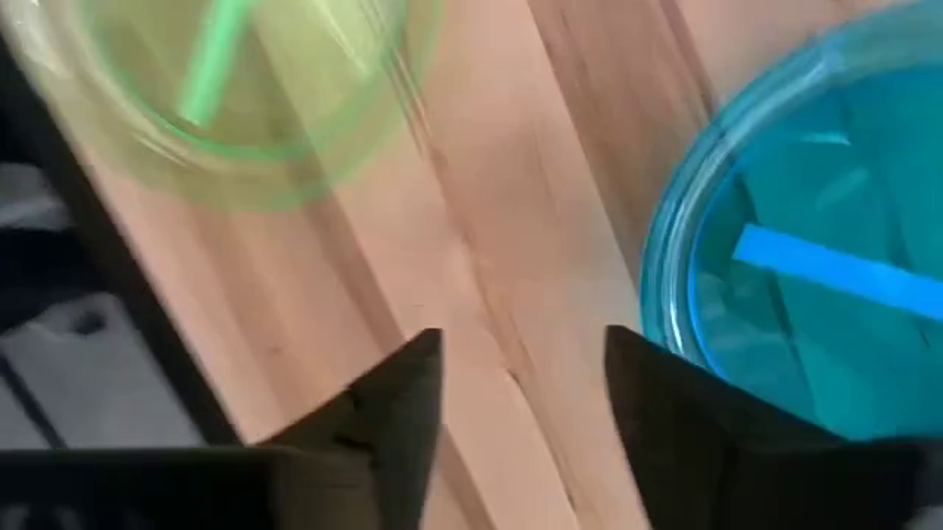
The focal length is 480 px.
Gripper needs to face the cyan plate at (825, 249). What's the shift across and up/down (cm)?
Answer:
right by 10.0 cm, up by 0.8 cm
side-to-side offset of the green plate at (236, 90) from fingertips
[cm]
Answer:
left by 9.7 cm
Distance the end effector must still advance to draw even with the green plate at (236, 90) (cm)?
Answer:
approximately 8.5 cm
